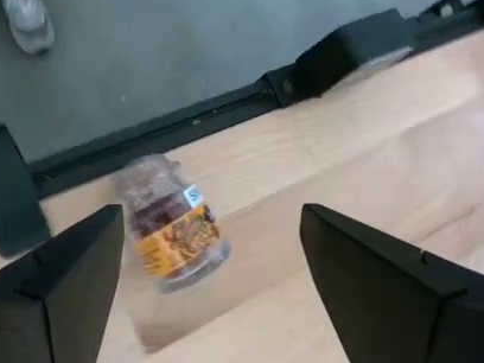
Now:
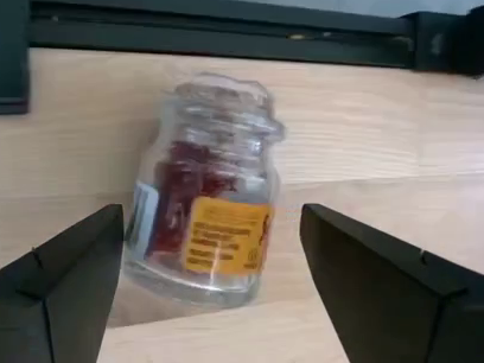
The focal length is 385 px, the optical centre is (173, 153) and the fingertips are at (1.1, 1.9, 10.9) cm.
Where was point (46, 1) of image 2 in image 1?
[41, 171]
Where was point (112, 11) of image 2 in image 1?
[80, 159]
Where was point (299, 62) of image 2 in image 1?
[206, 135]
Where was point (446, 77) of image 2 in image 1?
[304, 102]
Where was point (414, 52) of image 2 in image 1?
[276, 97]
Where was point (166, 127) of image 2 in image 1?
[124, 207]
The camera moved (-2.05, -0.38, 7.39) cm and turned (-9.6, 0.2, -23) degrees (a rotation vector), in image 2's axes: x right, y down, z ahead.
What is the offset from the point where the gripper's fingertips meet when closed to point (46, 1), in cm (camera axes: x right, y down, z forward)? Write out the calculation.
In image 1: (41, 171)
Lens distortion: small
Without the rotation = (41, 171) rotated by (9.6, -0.2, 23) degrees = (54, 53)
Disparity in y = 53 - 1 = 52 px
Pixels from centre = 53 - 153 = -100 px
Depth = (focal length · move down - pixels from centre · move ahead) / disparity = (385 · (-0.38) - (-100) · 7.39) / 52 = (-146.3 - (-739)) / 52 = 592.7 / 52 = 11.4 cm
Right of the camera = (x - centre x) · depth / focal length = (46 - 173) · 11.4 / 385 = -3.8 cm
Down from the camera = (y - centre y) · depth / focal length = (1 - 153) · 11.4 / 385 = -4.5 cm
Offset = (right, down, depth) - fingertips = (-3.8, -4.5, 11.4) - (1.1, 1.9, 10.9) = (-4.9, -6.4, 0.5) cm
Between the fingers? no
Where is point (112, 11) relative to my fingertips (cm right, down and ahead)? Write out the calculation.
In image 1: (80, 159)
Lens distortion: small
Without the rotation = (80, 159) rotated by (9.6, -0.2, 23) degrees = (95, 58)
Disparity in y = 58 - 11 = 47 px
Pixels from centre = 58 - 153 = -95 px
Depth = (focal length · move down - pixels from centre · move ahead) / disparity = (385 · (-0.38) - (-95) · 7.39) / 47 = (-146.3 - (-702.05)) / 47 = 555.75 / 47 = 11.8 cm
Right of the camera = (x - centre x) · depth / focal length = (112 - 173) · 11.8 / 385 = -1.9 cm
Down from the camera = (y - centre y) · depth / focal length = (11 - 153) · 11.8 / 385 = -4.4 cm
Offset = (right, down, depth) - fingertips = (-1.9, -4.4, 11.8) - (1.1, 1.9, 10.9) = (-3.0, -6.3, 0.9) cm
Between the fingers? no
